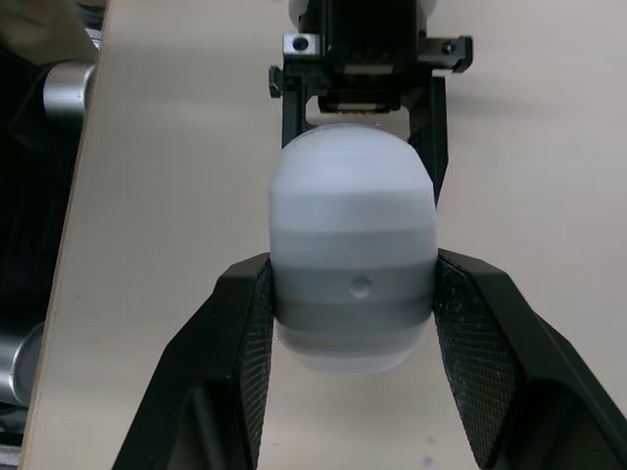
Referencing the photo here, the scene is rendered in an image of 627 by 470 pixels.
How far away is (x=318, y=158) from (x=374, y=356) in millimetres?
48

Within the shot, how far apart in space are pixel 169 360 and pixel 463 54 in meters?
0.145

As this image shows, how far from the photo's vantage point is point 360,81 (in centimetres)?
15.8

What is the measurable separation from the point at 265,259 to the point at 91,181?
0.181m

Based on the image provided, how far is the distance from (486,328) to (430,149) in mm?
105

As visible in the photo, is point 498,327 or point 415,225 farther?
point 415,225

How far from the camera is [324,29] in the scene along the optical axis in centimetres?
13.6

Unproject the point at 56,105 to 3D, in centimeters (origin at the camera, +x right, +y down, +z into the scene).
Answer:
(-22.3, -10.9, 32.3)

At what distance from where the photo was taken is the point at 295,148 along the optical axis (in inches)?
3.68

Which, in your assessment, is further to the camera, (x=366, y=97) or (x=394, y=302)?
(x=366, y=97)

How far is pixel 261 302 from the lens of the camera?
7.8 cm

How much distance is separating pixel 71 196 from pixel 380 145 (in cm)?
20.6

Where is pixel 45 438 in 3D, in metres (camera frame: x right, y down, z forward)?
(-0.147, 0.111, 0.204)

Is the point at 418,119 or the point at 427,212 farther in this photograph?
the point at 418,119

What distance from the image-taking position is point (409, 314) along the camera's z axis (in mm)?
89

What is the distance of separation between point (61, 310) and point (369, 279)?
204 millimetres

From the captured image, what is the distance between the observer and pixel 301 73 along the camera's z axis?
15.0 centimetres

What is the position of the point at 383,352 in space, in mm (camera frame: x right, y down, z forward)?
(15, 28, 89)

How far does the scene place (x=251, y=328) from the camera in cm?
6.7

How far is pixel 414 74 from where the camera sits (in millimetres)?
153

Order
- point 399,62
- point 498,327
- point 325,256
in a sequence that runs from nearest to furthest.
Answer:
1. point 498,327
2. point 325,256
3. point 399,62

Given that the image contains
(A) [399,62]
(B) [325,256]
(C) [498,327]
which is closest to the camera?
(C) [498,327]

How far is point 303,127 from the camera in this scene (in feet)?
0.519
